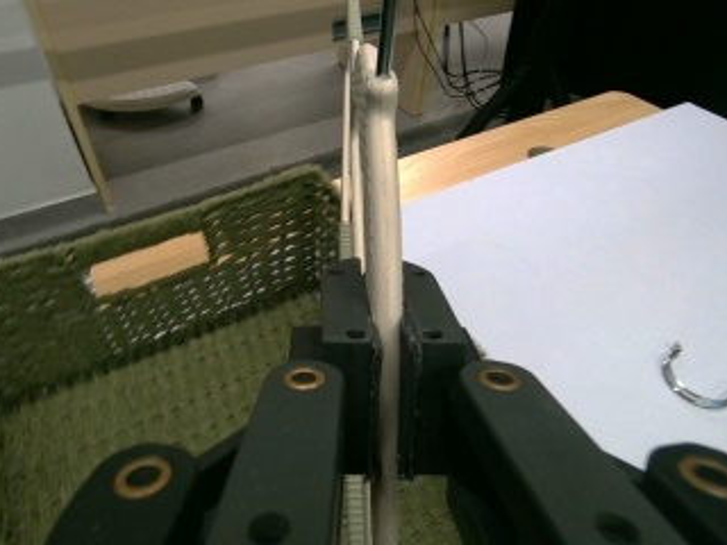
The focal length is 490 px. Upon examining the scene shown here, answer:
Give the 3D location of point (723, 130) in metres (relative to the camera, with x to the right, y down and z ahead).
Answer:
(0.464, -0.184, 0.675)

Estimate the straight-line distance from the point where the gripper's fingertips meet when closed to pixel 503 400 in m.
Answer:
0.05

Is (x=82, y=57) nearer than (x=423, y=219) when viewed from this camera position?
No

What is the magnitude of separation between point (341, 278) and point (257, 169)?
155.3 centimetres

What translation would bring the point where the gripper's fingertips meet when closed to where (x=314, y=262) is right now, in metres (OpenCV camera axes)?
(-0.041, -0.016, 0.293)

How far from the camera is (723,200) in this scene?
56.1 centimetres

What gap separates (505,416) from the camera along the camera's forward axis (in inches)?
2.59

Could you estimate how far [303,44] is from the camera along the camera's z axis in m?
1.47

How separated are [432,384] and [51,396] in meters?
0.35

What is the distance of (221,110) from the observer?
1848 millimetres

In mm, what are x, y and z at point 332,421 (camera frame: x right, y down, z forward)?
(-4, 19, 63)

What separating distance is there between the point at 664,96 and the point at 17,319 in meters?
1.47

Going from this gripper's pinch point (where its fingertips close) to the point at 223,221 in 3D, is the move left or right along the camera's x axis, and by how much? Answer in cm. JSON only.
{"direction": "left", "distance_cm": 9.6}

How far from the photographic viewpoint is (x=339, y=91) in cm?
199.1

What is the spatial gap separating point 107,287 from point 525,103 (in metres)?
1.56

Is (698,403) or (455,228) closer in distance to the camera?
(698,403)

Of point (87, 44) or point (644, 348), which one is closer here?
point (644, 348)

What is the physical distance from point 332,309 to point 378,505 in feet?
0.12

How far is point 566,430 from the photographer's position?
63 millimetres

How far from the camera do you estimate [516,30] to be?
1532 millimetres

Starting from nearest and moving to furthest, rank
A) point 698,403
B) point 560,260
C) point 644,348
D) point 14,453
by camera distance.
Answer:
point 14,453
point 698,403
point 644,348
point 560,260

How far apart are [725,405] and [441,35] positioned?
1.76 m

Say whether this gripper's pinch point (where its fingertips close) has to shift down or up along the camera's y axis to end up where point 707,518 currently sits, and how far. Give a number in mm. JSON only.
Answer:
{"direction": "down", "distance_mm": 18}

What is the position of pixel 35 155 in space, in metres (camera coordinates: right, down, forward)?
(-0.849, -0.303, 1.201)

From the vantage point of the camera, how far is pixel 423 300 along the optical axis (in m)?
0.10

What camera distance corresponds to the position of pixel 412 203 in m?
0.53

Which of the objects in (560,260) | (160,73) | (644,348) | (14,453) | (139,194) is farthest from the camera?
(139,194)
